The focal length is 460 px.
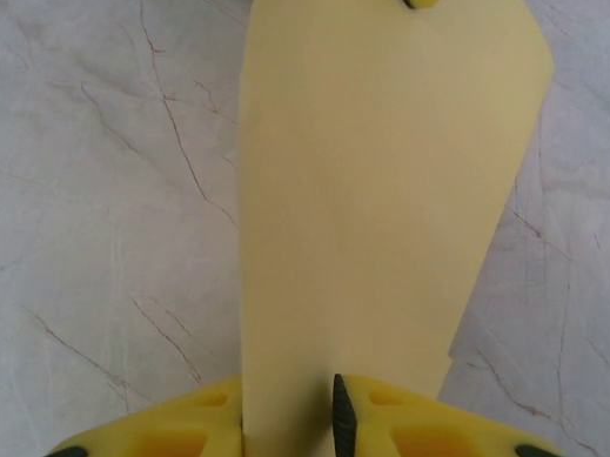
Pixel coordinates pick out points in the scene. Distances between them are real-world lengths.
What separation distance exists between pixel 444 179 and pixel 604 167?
75 mm

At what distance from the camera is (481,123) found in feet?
0.444

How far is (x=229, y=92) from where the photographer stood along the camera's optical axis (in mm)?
132

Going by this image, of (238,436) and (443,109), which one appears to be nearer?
(238,436)

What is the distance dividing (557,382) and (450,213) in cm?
6.3

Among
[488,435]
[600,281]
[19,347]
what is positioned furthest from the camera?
[600,281]

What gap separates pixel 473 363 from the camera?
0.135 meters

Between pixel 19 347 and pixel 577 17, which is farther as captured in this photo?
pixel 577 17

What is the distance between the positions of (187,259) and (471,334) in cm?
8.5

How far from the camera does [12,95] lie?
4.54 inches

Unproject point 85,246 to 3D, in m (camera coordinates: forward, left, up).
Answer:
(0.113, 0.055, -0.004)

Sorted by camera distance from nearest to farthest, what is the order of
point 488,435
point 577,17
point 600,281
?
point 488,435
point 600,281
point 577,17

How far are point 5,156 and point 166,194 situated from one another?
0.132 feet

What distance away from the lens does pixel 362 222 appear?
114 millimetres

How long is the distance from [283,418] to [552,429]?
9.7 cm

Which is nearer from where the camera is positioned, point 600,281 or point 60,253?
point 60,253

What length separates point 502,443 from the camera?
6.4cm

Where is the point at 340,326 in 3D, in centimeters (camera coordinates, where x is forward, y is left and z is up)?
(10.7, -0.8, -2.2)

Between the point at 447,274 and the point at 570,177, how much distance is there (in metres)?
0.064

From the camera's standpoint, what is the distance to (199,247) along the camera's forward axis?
0.395ft

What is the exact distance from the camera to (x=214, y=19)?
13.5 centimetres

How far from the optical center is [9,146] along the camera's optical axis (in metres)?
0.113

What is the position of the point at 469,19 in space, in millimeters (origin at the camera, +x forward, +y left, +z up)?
(130, -46, 59)
